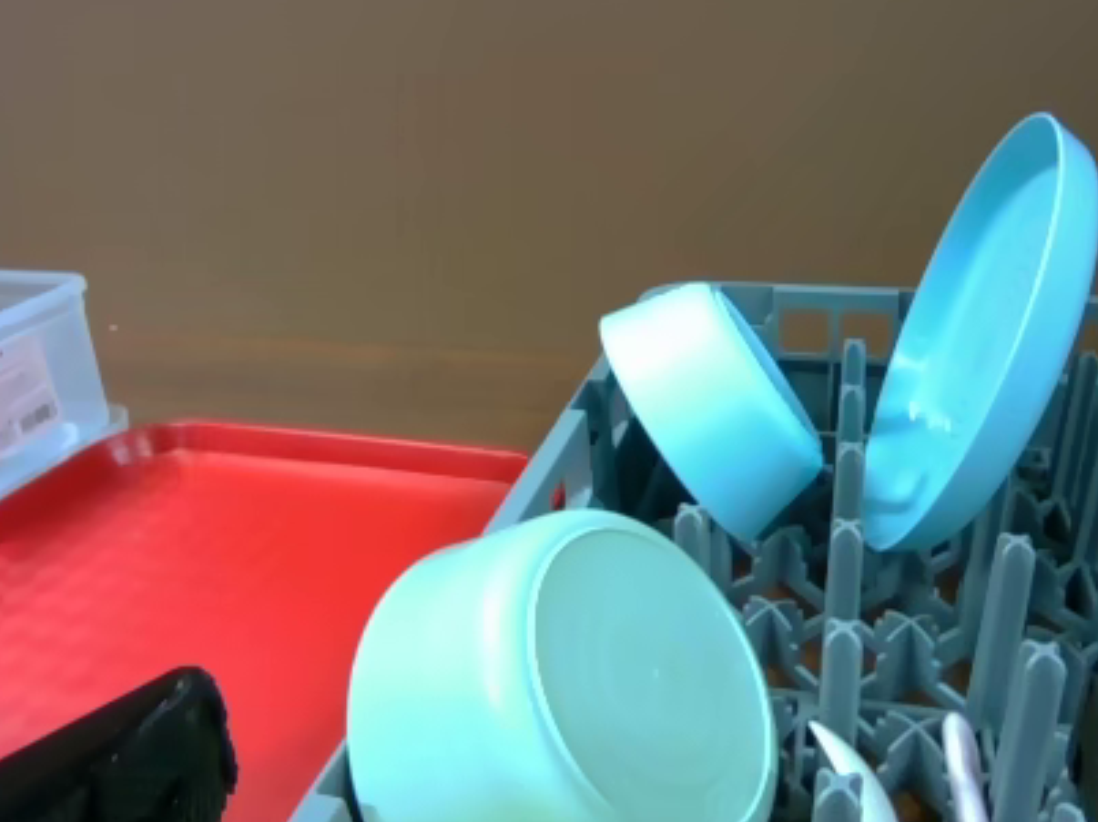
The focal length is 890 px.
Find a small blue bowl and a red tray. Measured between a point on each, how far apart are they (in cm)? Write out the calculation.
Small blue bowl: at (940, 375), depth: about 42.8 cm
Red tray: at (206, 550), depth: about 44.5 cm
Gap in the image plane: about 37.5 cm
Depth gap = 44.5 - 42.8 = 1.7 cm
Total distance = sqrt(gap in the image plane^2 + depth gap^2) = sqrt(37.5^2 + 1.7^2) = 37.5 cm
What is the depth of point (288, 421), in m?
0.580
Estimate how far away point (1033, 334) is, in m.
0.279
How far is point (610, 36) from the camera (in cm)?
56.5
